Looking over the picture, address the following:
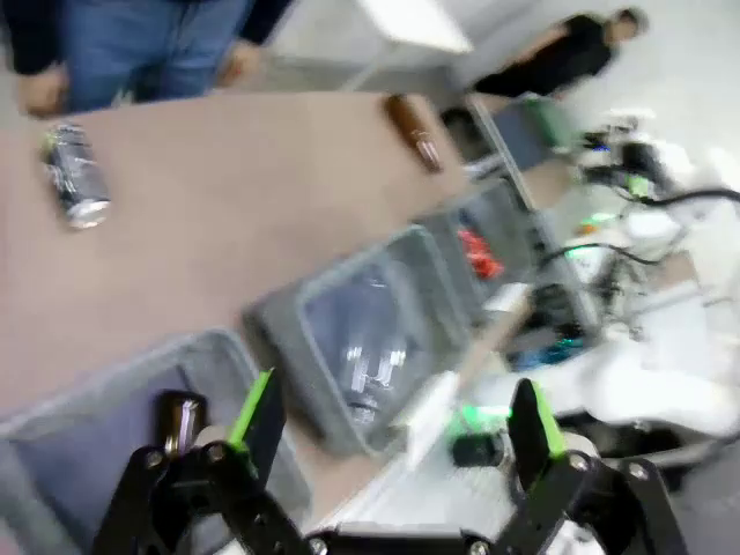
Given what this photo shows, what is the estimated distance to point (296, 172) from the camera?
636 millimetres

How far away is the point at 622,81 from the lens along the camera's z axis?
192.1 cm

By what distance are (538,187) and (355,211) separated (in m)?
1.33

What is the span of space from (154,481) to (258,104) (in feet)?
2.15

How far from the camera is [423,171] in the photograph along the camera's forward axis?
874mm

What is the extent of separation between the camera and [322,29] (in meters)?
1.90

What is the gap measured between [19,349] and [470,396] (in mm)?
883

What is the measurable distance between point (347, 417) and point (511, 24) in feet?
8.84

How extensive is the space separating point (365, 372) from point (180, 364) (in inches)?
10.55

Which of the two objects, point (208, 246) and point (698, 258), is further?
point (698, 258)

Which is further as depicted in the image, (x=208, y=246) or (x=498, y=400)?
(x=498, y=400)

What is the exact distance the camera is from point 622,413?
0.69 meters

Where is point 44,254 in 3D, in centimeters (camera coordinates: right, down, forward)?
(-35.2, -3.1, 35.6)

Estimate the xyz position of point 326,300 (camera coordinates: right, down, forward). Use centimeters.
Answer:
(-6.2, 2.3, 59.1)

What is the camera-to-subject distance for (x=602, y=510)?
8.5cm

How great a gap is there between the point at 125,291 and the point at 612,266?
80.97 inches

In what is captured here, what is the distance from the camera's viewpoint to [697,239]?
1.94 m

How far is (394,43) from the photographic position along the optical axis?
1.10 m

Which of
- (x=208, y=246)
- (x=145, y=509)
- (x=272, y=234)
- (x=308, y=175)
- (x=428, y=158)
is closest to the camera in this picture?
(x=145, y=509)

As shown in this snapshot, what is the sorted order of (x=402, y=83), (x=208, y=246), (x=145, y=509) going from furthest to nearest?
(x=402, y=83), (x=208, y=246), (x=145, y=509)

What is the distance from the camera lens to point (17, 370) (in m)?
0.31

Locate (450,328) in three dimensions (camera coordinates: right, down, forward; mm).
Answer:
(127, 72, 656)

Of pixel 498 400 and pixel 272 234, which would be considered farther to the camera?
pixel 498 400
